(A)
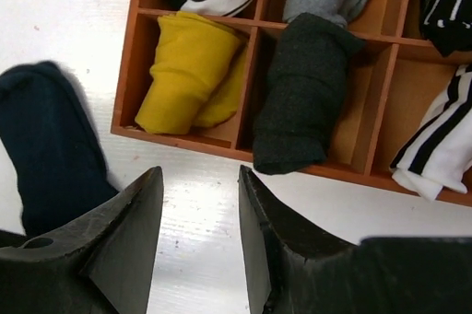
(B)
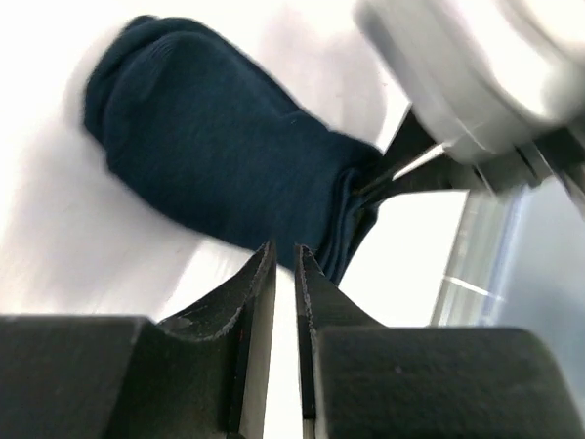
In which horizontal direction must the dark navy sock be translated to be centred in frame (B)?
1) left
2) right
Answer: 2
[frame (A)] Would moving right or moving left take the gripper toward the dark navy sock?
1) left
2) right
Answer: 1
